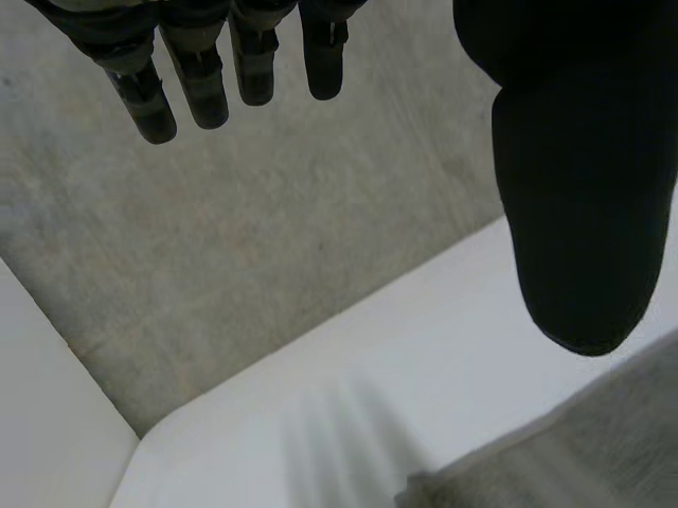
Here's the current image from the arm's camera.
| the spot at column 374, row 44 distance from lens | 57.6cm |
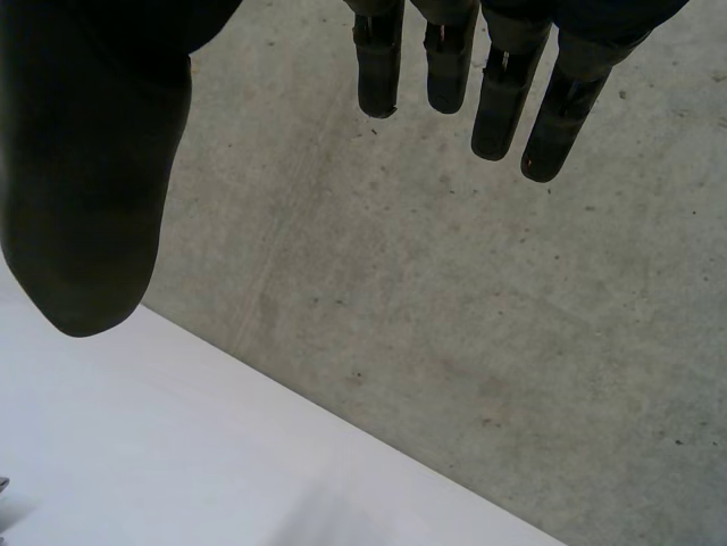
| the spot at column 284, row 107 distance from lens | 69.9cm |
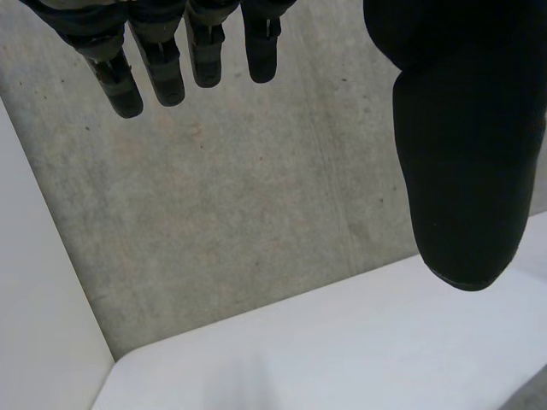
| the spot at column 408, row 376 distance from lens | 47.3cm |
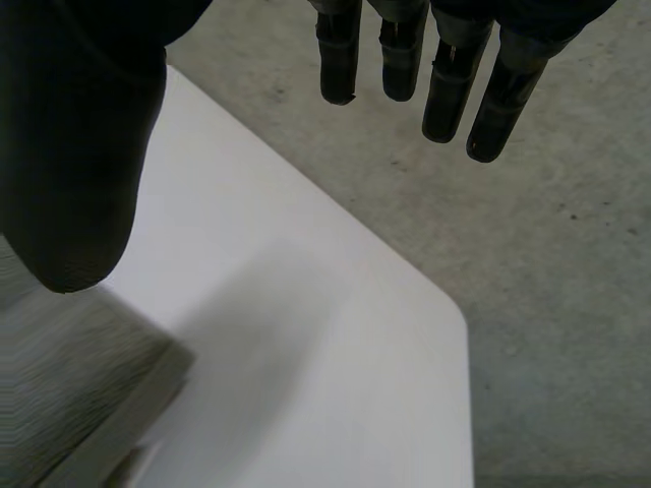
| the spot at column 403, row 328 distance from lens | 49.3cm |
